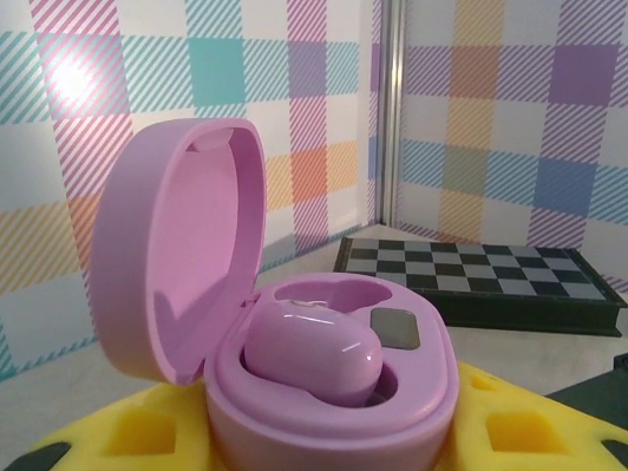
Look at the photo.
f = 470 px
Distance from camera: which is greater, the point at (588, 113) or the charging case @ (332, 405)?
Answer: the point at (588, 113)
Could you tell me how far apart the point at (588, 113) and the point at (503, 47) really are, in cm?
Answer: 17.5 cm
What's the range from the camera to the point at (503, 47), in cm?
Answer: 74.5 cm
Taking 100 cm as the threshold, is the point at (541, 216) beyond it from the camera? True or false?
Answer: false
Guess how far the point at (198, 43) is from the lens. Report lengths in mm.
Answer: 598 mm
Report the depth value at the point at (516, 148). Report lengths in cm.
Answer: 77.5 cm
